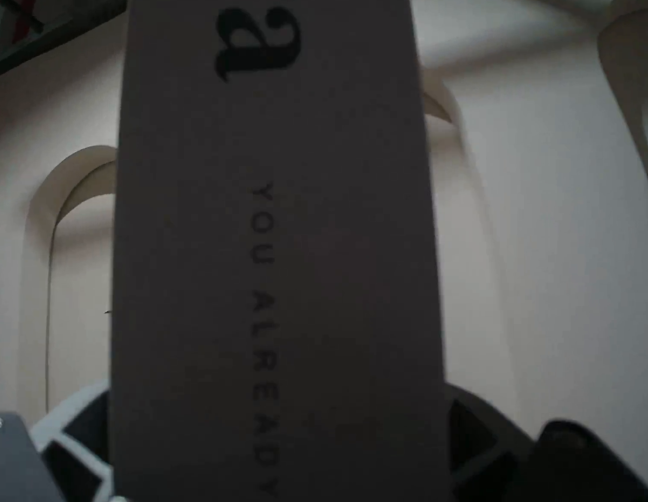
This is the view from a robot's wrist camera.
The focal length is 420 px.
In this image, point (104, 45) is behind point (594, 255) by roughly 0.8 metres.
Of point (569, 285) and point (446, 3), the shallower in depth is point (569, 285).
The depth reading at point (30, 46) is 2.2 metres.
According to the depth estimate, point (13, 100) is 2.1 metres from the camera.
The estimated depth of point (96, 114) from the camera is 1.9 metres.
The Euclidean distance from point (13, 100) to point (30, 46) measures 0.4 metres.
